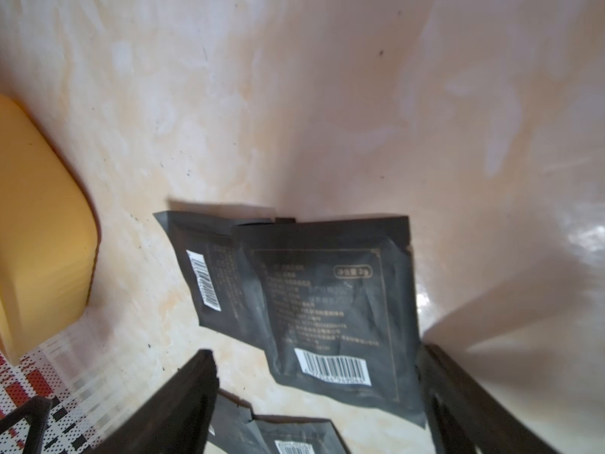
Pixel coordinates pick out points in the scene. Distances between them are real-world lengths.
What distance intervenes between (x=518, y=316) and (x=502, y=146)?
1.94 inches

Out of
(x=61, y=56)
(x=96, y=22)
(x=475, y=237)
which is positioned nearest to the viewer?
(x=475, y=237)

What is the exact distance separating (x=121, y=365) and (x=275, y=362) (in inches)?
11.22

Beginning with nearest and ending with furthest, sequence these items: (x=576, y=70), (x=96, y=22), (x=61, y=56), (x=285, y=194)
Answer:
(x=576, y=70) < (x=285, y=194) < (x=96, y=22) < (x=61, y=56)

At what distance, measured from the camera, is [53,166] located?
0.634ft

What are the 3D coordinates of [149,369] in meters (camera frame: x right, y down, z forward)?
(-0.160, 0.139, 0.276)

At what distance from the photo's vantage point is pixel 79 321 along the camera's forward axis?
360mm

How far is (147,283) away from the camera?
209 millimetres

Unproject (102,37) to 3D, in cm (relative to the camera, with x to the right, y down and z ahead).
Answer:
(-10.5, -9.3, 13.8)

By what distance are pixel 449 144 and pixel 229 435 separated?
253mm

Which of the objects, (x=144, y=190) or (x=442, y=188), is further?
(x=144, y=190)

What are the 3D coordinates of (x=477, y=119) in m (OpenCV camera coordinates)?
(0.048, -0.027, 0.066)

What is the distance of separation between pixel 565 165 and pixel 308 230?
0.262 feet

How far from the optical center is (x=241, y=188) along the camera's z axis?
0.12m

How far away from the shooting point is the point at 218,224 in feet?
0.43

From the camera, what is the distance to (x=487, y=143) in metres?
0.07

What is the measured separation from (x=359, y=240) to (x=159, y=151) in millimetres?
120

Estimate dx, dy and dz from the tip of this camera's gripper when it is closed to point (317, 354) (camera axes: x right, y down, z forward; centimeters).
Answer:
(0.3, 0.9, 3.0)

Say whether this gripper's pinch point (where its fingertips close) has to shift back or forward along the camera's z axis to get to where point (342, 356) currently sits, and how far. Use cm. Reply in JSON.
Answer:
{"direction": "forward", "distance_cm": 2.2}

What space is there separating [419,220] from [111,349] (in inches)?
15.47

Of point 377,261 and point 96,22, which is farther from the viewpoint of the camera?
point 96,22

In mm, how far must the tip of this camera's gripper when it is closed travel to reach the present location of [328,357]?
29

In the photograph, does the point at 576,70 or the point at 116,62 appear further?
the point at 116,62

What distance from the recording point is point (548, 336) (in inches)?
2.90

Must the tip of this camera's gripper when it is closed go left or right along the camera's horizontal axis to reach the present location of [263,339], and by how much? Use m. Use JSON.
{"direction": "left", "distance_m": 0.027}

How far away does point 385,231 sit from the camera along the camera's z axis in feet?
0.29

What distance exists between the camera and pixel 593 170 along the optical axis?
2.26 inches
